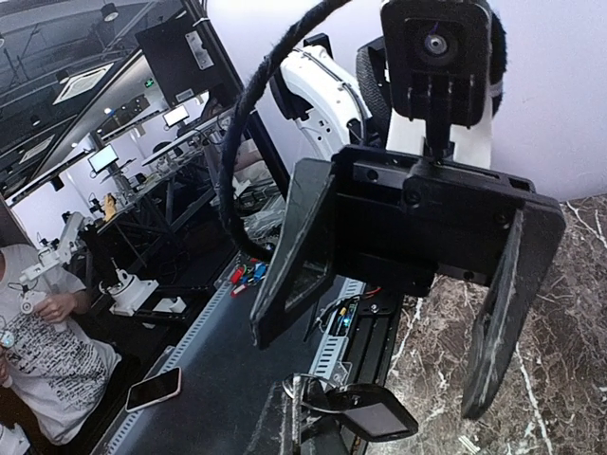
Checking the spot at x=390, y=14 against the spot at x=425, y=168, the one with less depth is the spot at x=390, y=14.
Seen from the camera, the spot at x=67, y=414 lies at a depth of 62cm.
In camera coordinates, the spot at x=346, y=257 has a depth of 17cm.
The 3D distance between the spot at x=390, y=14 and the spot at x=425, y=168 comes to 7cm.
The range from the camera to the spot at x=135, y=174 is 341cm.
